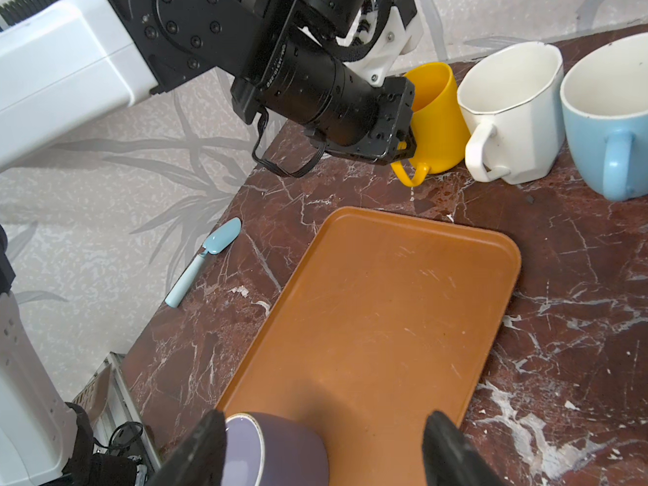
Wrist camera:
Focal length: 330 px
Operator: L/R offset to the yellow mug @ [437, 124] from the tips, in millimetres? Format: JSON Count right as positive.
Robot: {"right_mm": 133}
Operator: to reach the handle @ [617, 191] the gripper should move how much each direction in its frame
(Unit: millimetres) Format: JSON Use signs: + is right and down and forward.
Robot: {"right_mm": 216, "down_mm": -8, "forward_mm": 160}
Operator: How far away along the pointing direction is the yellow mug @ [437, 124] from the gripper fingertips, in millimetres? Format: JSON
Robot: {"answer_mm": 309}
Operator: Along the tool's pointing axis, how far past the tip is the light blue cup @ [633, 93], in millimetres? Format: JSON
Robot: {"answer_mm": 231}
